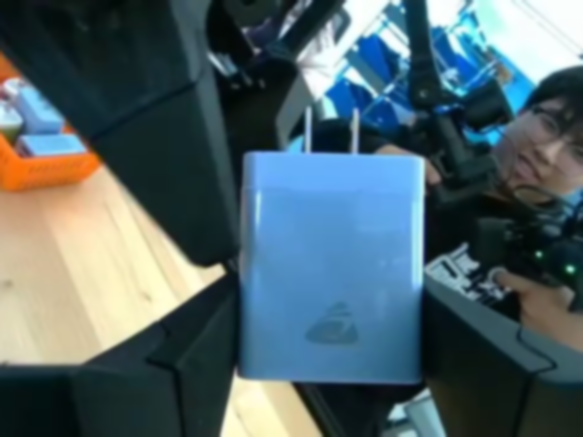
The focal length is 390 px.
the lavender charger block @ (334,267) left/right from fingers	0.1 cm to the right.
